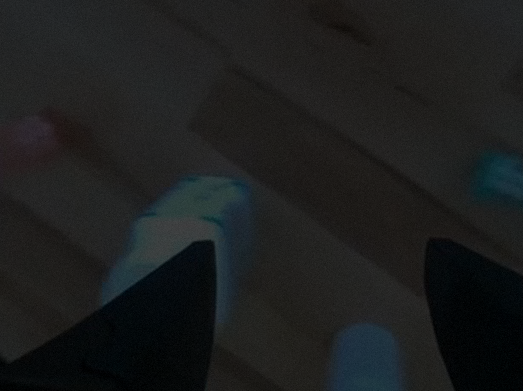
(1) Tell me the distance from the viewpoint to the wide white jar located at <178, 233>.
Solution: In this image, the depth of the wide white jar located at <178, 233> is roughly 0.205 m.
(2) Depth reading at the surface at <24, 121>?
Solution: The scene depth at the surface at <24, 121> is 0.268 m.
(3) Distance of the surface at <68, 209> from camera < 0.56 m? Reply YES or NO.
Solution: YES
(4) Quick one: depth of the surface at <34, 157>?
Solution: From the lens, the surface at <34, 157> is about 0.260 m away.
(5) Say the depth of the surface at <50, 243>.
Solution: The distance from the camera to the surface at <50, 243> is 0.297 m.
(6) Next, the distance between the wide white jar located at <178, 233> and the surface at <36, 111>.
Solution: A straight line from the wide white jar located at <178, 233> to the surface at <36, 111> would be 0.119 m long.
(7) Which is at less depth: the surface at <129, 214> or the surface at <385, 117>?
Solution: When the surface at <129, 214> and the surface at <385, 117> are compared by distance to the camera, the closer is the surface at <385, 117>.
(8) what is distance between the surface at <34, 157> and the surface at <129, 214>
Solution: The actual distance between the surface at <34, 157> and the surface at <129, 214> is close to 0.054 m.
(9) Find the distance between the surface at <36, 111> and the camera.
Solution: The surface at <36, 111> lies at roughly 0.273 m from the camera.
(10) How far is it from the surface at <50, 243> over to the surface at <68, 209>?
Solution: The distance of the surface at <50, 243> from the surface at <68, 209> is about 0.024 m.
